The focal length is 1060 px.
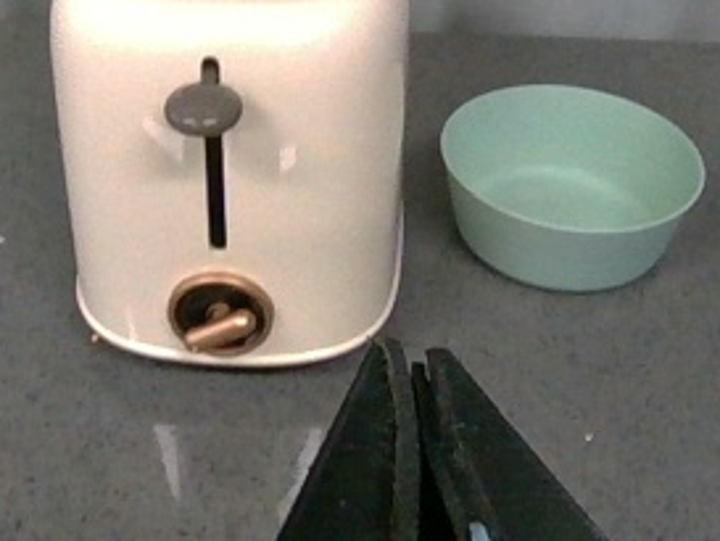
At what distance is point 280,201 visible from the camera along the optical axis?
364mm

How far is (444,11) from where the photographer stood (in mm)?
686

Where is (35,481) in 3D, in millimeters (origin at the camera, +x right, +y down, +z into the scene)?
(-117, 76, 384)

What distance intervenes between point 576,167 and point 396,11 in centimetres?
21.0

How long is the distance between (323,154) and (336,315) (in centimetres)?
7.5

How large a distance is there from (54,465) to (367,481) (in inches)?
13.17

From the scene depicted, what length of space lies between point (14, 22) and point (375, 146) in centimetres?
41.5

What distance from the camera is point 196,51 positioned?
33.3 cm

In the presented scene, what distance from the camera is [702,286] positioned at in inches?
19.31

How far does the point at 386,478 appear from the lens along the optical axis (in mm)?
80

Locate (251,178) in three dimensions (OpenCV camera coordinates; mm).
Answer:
(-37, -32, 356)

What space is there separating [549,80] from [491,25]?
0.230ft

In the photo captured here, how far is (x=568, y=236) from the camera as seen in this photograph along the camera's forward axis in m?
0.442

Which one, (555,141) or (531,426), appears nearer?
(531,426)

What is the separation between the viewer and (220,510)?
37.8 cm

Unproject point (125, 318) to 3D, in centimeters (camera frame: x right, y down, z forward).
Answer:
(-9.0, 1.8, 40.4)

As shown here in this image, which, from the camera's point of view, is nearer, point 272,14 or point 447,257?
point 272,14

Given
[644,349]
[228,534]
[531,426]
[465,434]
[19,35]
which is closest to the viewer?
[465,434]

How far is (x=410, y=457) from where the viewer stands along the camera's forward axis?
0.272ft

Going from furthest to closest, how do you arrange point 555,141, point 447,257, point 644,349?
1. point 555,141
2. point 447,257
3. point 644,349

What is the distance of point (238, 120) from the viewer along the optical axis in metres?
0.323

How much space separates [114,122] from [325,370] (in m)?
0.141

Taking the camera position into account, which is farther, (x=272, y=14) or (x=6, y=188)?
(x=6, y=188)
